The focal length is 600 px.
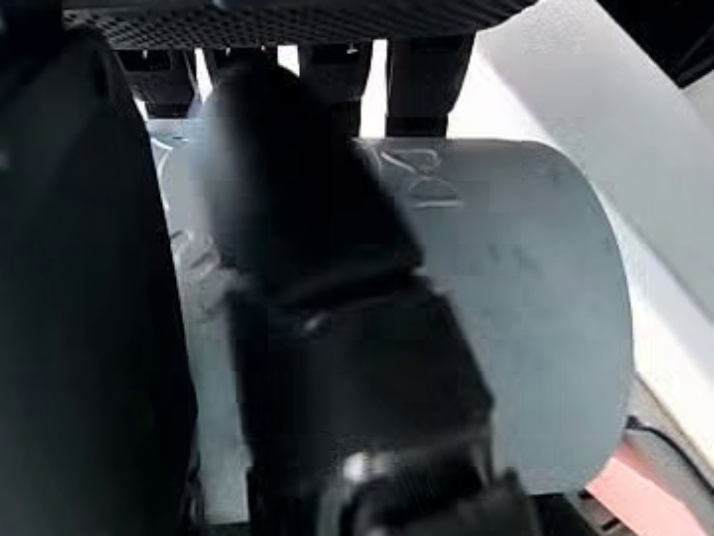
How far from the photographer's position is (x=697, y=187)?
0.195 meters

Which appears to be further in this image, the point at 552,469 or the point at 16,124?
the point at 552,469

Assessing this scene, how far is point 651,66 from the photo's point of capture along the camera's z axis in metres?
0.201

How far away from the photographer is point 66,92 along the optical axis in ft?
0.158

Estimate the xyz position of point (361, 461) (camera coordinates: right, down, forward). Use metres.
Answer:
(0.000, 0.015, 0.050)

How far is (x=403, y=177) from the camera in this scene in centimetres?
9.2

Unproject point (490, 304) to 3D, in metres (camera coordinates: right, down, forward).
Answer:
(0.019, 0.005, 0.088)

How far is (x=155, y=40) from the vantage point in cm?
7.6

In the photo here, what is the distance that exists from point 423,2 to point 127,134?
37mm

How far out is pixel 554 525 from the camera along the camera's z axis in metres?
0.077

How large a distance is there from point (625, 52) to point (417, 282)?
0.183 meters

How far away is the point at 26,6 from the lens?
47 mm

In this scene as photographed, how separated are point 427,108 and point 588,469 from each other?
69mm

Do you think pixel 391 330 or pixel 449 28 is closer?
pixel 391 330

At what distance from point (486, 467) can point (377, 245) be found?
2.1 cm

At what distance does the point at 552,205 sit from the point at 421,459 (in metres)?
0.055

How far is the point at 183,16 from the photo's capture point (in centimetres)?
7.1

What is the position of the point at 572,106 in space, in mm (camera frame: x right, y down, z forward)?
(70, -54, 205)

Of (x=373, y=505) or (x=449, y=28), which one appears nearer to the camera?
(x=373, y=505)

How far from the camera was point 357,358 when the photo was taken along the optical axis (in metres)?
0.052
